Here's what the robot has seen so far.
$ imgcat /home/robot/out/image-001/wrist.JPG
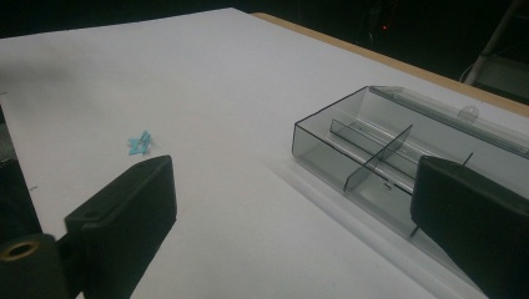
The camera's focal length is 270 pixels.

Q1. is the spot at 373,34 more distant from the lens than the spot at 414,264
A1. Yes

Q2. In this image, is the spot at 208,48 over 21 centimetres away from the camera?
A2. Yes

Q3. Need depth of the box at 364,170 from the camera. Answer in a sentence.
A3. The distance from the camera to the box at 364,170 is 19.9 centimetres.

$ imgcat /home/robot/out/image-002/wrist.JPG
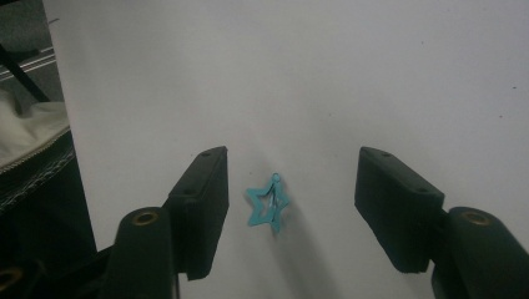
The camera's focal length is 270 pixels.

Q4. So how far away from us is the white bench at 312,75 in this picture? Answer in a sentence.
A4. The distance from the camera to the white bench at 312,75 is 17.8 centimetres.

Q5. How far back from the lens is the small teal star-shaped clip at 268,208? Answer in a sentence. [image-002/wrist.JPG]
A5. The range from the camera to the small teal star-shaped clip at 268,208 is 14.7 centimetres.

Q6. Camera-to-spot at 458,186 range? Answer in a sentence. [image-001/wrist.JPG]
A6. Along the camera's viewing axis, the spot at 458,186 is 7.5 centimetres out.

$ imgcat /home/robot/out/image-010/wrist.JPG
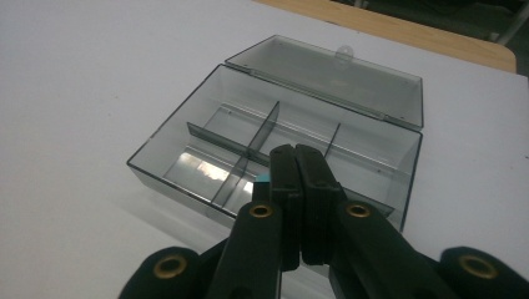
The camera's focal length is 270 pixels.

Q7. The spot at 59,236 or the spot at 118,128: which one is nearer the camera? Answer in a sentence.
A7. Of the spot at 118,128 and the spot at 59,236, the one nearer the lens is the spot at 59,236.

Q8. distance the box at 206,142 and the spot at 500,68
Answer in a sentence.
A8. The estimated distance from the spot at 500,68 to the box at 206,142 is 38.6 centimetres.

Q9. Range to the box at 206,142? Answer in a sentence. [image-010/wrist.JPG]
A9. The box at 206,142 lies at roughly 24.4 centimetres from the camera.

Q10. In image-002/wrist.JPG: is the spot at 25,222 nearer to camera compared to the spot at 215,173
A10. No

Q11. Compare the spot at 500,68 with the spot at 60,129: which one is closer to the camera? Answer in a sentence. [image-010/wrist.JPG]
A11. Of the spot at 500,68 and the spot at 60,129, the lower depth value goes to the spot at 60,129.

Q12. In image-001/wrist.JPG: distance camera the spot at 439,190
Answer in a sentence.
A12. The spot at 439,190 is at a depth of 8.1 centimetres.

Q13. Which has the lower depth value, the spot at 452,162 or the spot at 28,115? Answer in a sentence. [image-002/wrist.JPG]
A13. For the spot at 452,162 versus the spot at 28,115, closer to the camera is the spot at 452,162.

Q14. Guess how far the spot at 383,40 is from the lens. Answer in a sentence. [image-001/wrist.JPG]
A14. The camera sees the spot at 383,40 at a depth of 197.7 centimetres.

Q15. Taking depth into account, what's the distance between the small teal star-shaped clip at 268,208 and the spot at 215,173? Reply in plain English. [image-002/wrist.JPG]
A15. Straight-line distance, the small teal star-shaped clip at 268,208 to the spot at 215,173: 7.1 centimetres.

